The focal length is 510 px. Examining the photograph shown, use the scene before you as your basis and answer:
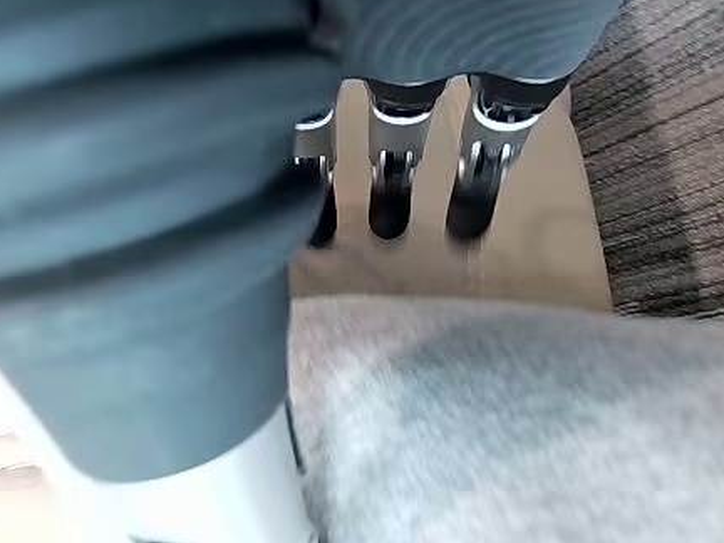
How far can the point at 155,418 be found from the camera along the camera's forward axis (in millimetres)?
61

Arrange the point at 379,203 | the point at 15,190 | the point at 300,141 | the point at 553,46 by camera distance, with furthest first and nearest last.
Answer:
the point at 379,203
the point at 300,141
the point at 553,46
the point at 15,190

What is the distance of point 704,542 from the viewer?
3.17 inches

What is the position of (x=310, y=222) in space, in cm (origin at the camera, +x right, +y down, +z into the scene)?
(-0.7, -0.6, 6.5)

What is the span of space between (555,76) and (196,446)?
8.6cm

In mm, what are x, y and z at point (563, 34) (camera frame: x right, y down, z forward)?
(32, -38, 81)

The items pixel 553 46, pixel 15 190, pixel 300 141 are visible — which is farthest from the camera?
pixel 300 141

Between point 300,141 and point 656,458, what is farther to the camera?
point 300,141

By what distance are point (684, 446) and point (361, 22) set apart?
8.9cm

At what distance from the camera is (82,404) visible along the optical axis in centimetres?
5.8

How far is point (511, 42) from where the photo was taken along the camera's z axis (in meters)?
0.08

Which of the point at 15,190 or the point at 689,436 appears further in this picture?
the point at 689,436

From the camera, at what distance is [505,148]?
0.14m

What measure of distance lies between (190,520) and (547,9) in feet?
0.29

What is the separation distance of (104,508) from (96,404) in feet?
0.06

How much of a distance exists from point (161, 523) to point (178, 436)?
14mm

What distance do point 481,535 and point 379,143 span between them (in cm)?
10.9

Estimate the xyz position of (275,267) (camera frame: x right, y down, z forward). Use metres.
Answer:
(-0.011, 0.000, 0.064)

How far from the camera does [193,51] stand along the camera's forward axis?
0.05 meters

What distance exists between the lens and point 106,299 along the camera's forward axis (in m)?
0.05

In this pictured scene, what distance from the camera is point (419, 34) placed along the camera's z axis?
7.4 centimetres

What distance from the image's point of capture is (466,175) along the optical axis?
0.16m
